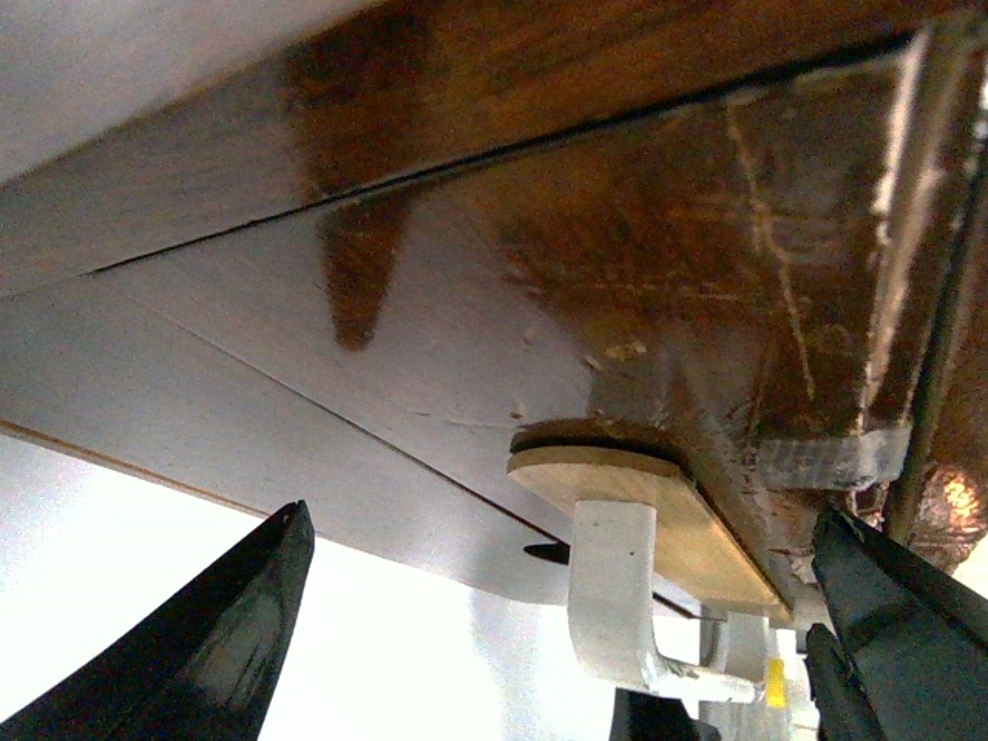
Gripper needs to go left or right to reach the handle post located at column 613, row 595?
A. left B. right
B. right

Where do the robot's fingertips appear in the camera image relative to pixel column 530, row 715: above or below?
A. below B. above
B. above

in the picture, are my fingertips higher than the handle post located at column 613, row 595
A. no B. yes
B. yes

